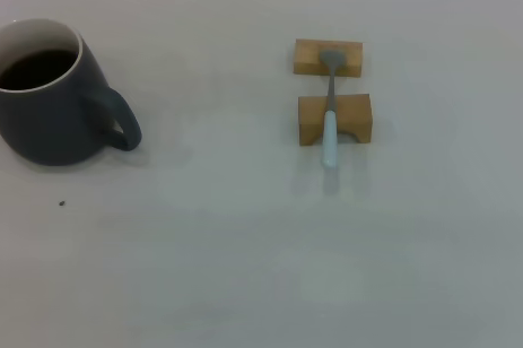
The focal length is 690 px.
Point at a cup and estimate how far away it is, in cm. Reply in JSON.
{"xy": [43, 114], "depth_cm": 51.7}
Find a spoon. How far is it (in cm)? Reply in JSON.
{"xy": [330, 130], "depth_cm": 55.6}
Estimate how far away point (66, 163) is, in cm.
56.8
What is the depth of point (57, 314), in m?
0.508
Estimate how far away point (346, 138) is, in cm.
59.3
